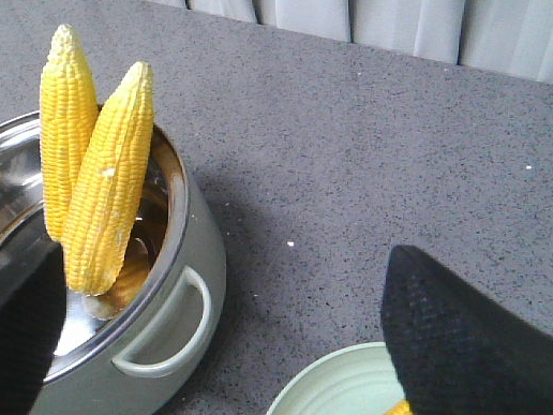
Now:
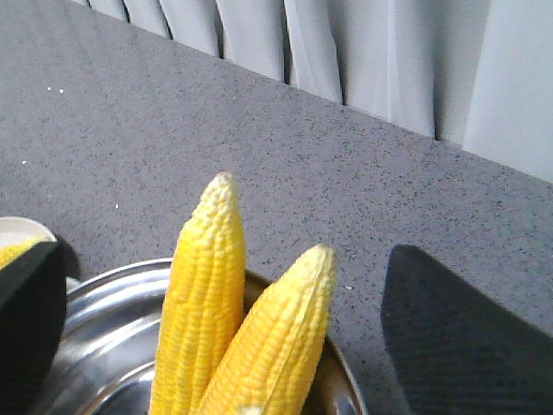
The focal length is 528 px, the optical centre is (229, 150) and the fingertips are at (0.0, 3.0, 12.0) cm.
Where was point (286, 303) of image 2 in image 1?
[121, 99]
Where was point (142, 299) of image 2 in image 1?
[31, 141]
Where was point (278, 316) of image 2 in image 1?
[116, 109]
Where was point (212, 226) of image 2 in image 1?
[62, 61]
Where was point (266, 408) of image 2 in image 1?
[117, 167]
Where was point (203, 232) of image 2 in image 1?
[56, 66]
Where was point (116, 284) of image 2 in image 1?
[6, 134]
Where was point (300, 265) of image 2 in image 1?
[128, 75]
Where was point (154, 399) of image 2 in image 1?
[46, 198]
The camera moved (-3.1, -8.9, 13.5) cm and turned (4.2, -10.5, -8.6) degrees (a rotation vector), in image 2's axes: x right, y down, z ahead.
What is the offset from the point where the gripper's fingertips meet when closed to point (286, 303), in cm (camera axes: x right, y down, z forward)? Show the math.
Same point in image 1: (121, 99)
Lens distortion: small
With the camera's turn undone = (121, 99) rotated by (-4.2, 10.5, 8.6) degrees = (225, 130)
Shift in y = 130 − 303 = -173 px
Pixels from centre = 130 − 150 = -20 px
Depth = (focal length × move down − pixels from centre × move ahead) ÷ shift = (528 × (-8.9) − (-20) × 13.5) ÷ (-173) = (-4699.2 − (-270)) ÷ (-173) = -4429.2 ÷ (-173) = 25.6 cm
Right of the camera = (x − centre x) × depth ÷ focal length = (286 − 229) × 25.6 ÷ 528 = 2.8 cm
Down from the camera = (y − centre y) × depth ÷ focal length = (303 − 150) × 25.6 ÷ 528 = 7.4 cm
From the fingertips = (right, down, depth) − fingertips = (2.8, 7.4, 25.6) − (0.0, 3.0, 12.0) = (2.8, 4.4, 13.6) cm
Between the fingers? no
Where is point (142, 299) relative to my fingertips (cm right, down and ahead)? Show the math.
Same point in image 1: (31, 141)
Lens distortion: small
With the camera's turn undone = (31, 141) rotated by (-4.2, 10.5, 8.6) degrees = (136, 158)
Shift in y = 158 − 299 = -141 px
Pixels from centre = 158 − 150 = 8 px
Depth = (focal length × move down − pixels from centre × move ahead) ÷ shift = (528 × (-8.9) − 8 × 13.5) ÷ (-141) = (-4699.2 − 108) ÷ (-141) = -4807.2 ÷ (-141) = 34.1 cm
Right of the camera = (x − centre x) × depth ÷ focal length = (142 − 229) × 34.1 ÷ 528 = -5.6 cm
Down from the camera = (y − centre y) × depth ÷ focal length = (299 − 150) × 34.1 ÷ 528 = 9.6 cm
From the fingertips = (right, down, depth) − fingertips = (-5.6, 9.6, 34.1) − (0.0, 3.0, 12.0) = (-5.6, 6.6, 22.1) cm
Between the fingers? no
